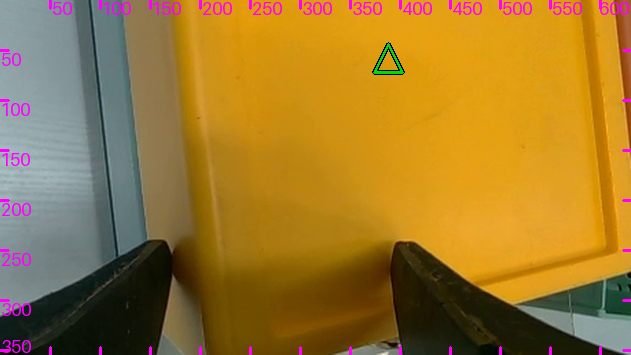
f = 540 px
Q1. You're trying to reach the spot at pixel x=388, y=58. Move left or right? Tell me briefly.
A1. That's right.

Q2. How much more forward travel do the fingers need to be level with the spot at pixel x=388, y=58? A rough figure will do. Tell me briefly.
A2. Around 4 cm forward.

